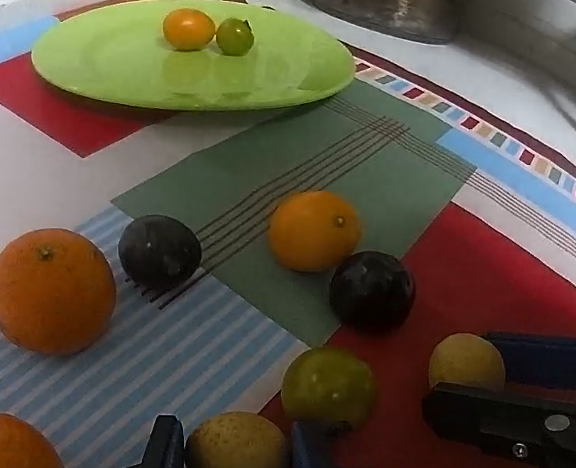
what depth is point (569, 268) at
23.1 centimetres.
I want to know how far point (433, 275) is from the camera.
20.2 centimetres from the camera.
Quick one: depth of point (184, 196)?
The depth is 21.0 centimetres.
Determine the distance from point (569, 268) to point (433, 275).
Roughly 9.6 centimetres in a straight line.
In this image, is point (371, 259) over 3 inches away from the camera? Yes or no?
yes
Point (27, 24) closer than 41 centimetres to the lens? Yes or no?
yes
